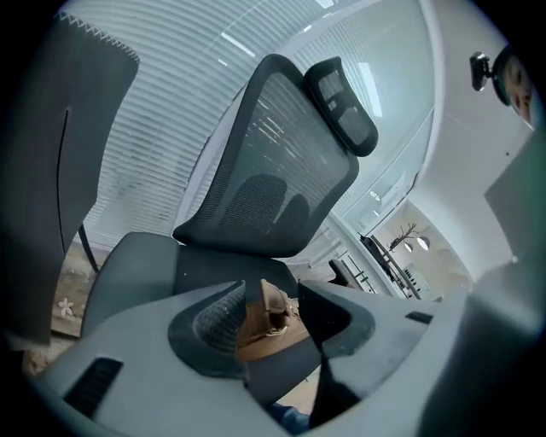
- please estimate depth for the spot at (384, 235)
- About 243.8 cm.
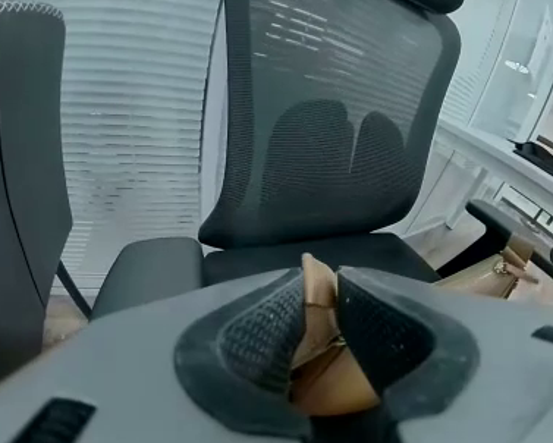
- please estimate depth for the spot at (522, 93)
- About 71.4 cm.
